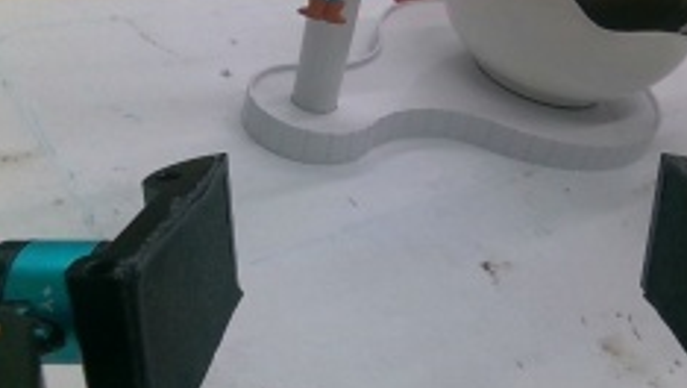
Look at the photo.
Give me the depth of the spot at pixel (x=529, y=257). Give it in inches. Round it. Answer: Approx. 10 inches
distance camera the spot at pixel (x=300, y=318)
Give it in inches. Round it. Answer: Approx. 8 inches
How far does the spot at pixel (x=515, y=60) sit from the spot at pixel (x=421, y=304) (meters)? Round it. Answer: Approx. 0.14 meters
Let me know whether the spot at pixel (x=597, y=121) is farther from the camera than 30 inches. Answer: Nope
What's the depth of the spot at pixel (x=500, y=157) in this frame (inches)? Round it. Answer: Approx. 12 inches
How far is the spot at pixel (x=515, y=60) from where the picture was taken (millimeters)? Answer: Approx. 303 millimeters
